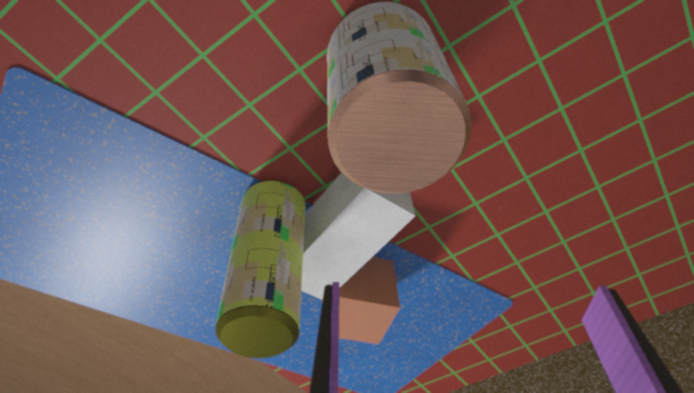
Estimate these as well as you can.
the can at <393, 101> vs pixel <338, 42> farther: pixel <338, 42>
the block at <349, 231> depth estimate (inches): 14.4
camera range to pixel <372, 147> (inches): 9.7
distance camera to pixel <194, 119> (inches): 14.0
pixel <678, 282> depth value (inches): 19.5
